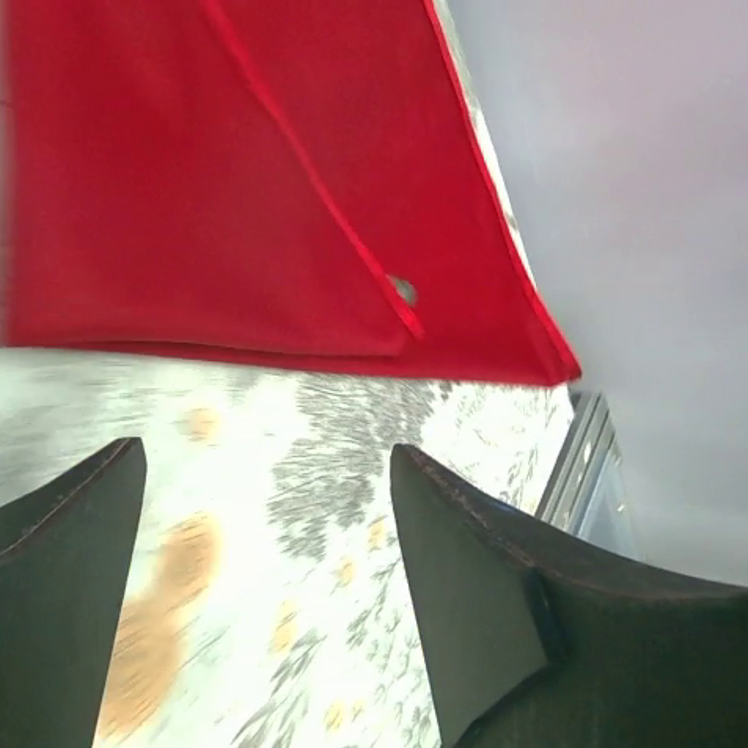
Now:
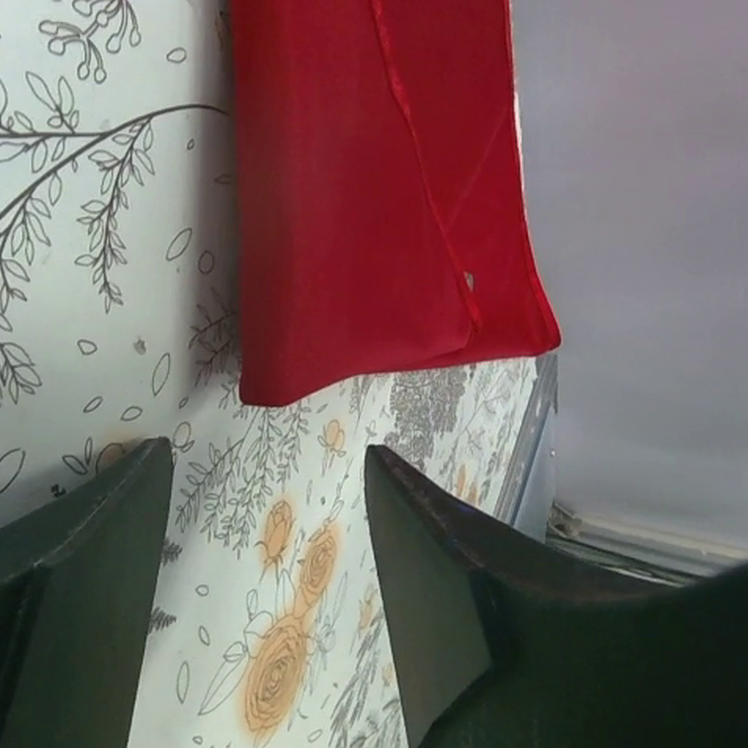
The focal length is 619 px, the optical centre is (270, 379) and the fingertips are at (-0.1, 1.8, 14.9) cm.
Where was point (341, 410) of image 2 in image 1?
[215, 401]
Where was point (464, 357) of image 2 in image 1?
[406, 368]
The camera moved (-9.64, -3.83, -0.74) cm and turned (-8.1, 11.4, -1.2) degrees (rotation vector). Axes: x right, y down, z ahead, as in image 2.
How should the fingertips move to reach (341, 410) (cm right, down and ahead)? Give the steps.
Same point in image 1: (215, 401)
Lens distortion: small
With the camera's turn undone = (215, 401) rotated by (8.1, -11.4, 1.2) degrees = (87, 310)
Disparity in x = 87 - 341 = -254 px
Pixels from centre = 87 - 270 = -183 px
Depth = (focal length × move right - pixels from centre × move ahead) / disparity = (619 × (-9.64) - (-183) × (-0.74)) / (-254) = (-5967.16 - 135.42) / (-254) = -6102.58 / (-254) = 24.0 cm
Right of the camera = (x - centre x) × depth / focal length = (341 - 270) × 24.0 / 619 = 2.8 cm
Down from the camera = (y - centre y) × depth / focal length = (410 - 379) × 24.0 / 619 = 1.2 cm
Offset = (right, down, depth) - fingertips = (2.8, 1.2, 24.0) - (-0.1, 1.8, 14.9) = (2.9, -0.6, 9.1) cm
Between the fingers? no
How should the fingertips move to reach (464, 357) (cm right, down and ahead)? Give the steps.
Same point in image 1: (406, 368)
Lens distortion: small
With the camera's turn undone = (406, 368) rotated by (8.1, -11.4, 1.2) degrees = (283, 282)
Disparity in x = 283 - 464 = -181 px
Pixels from centre = 283 - 270 = 13 px
Depth = (focal length × move right - pixels from centre × move ahead) / disparity = (619 × (-9.64) - 13 × (-0.74)) / (-181) = (-5967.16 - (-9.62)) / (-181) = -5957.54 / (-181) = 32.9 cm
Right of the camera = (x - centre x) × depth / focal length = (464 - 270) × 32.9 / 619 = 10.3 cm
Down from the camera = (y - centre y) × depth / focal length = (357 - 379) × 32.9 / 619 = -1.2 cm
Offset = (right, down, depth) - fingertips = (10.3, -1.2, 32.9) - (-0.1, 1.8, 14.9) = (10.4, -3.0, 18.0) cm
Between the fingers? no
